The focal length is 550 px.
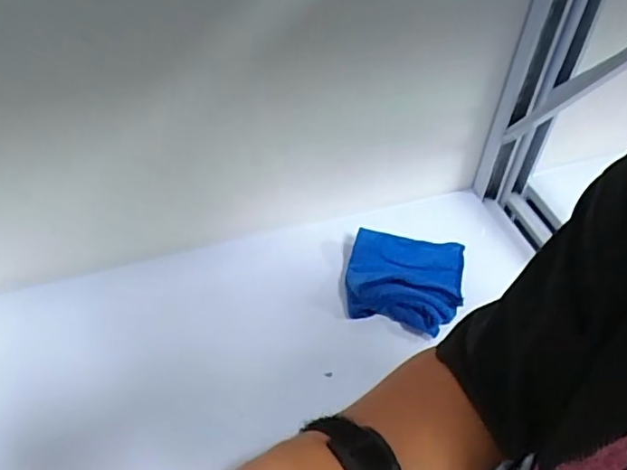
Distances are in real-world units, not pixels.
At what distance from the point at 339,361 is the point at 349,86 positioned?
0.43 m

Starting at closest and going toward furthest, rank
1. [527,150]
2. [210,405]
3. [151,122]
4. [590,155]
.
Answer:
1. [210,405]
2. [151,122]
3. [527,150]
4. [590,155]

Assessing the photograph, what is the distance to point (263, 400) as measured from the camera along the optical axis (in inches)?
30.39

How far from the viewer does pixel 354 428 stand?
0.31 metres

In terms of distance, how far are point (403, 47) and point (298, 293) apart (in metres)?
0.42

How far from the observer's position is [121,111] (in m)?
0.84

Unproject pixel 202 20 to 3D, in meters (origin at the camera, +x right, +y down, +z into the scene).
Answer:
(-0.134, -0.258, 0.657)

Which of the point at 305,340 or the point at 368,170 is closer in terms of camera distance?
the point at 305,340

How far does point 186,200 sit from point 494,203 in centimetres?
59.1

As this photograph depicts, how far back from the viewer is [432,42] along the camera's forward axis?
3.017 feet

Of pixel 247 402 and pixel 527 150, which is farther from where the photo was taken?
pixel 527 150

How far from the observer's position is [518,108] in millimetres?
925

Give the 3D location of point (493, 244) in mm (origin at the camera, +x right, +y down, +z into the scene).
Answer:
(365, 19, 1134)

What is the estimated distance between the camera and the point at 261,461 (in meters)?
0.26

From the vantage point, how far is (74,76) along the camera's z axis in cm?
76.5

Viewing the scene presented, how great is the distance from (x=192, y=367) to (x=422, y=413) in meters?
0.51

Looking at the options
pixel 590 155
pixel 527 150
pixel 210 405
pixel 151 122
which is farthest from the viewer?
pixel 590 155

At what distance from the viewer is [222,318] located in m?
0.81

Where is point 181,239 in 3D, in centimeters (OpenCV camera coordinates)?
(-26.5, 0.8, 109.3)

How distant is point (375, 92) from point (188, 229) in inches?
17.53

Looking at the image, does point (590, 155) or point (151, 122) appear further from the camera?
point (590, 155)

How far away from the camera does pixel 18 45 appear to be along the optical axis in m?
0.71

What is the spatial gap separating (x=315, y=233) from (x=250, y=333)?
0.23 metres
